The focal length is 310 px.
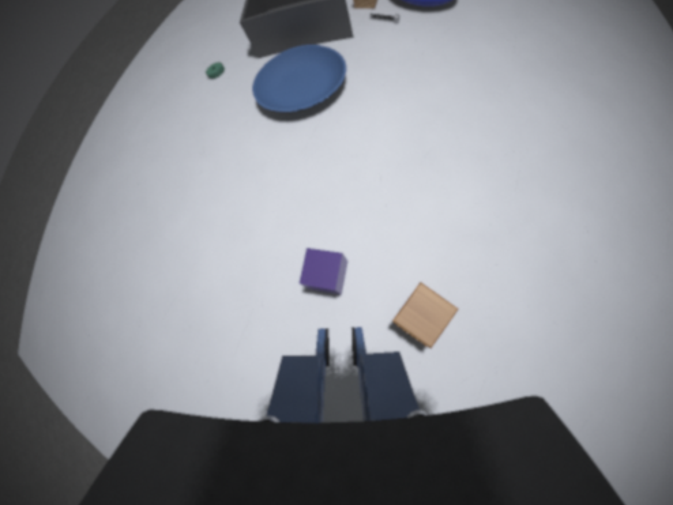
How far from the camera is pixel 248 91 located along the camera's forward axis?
1.019 ft

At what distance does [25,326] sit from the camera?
0.311 metres

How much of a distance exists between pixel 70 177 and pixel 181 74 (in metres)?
0.245

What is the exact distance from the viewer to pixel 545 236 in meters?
0.215

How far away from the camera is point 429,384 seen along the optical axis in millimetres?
207

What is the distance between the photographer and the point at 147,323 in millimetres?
263

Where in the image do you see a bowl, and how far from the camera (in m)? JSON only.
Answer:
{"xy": [299, 78], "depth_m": 0.296}

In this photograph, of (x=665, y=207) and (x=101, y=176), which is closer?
(x=665, y=207)

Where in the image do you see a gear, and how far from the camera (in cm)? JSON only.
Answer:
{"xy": [215, 70], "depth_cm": 32.2}

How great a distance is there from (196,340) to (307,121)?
0.228 metres

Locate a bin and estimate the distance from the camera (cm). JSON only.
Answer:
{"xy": [294, 19], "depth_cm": 27.4}

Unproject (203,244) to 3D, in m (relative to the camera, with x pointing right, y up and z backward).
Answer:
(-0.123, 0.007, -0.270)

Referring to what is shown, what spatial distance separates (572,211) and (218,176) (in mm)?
332

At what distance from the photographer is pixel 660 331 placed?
0.168 meters

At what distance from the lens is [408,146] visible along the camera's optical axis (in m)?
0.256

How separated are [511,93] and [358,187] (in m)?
0.191

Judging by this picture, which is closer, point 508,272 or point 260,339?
point 508,272

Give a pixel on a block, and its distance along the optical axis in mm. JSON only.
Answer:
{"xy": [323, 270], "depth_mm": 215}

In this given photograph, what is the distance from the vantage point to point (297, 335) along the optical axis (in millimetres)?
234

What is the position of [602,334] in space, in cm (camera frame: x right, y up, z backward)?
(22.0, -6.8, -18.5)

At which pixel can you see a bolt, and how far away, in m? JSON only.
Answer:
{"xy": [386, 17], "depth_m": 0.299}

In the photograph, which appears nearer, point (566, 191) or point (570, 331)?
point (570, 331)
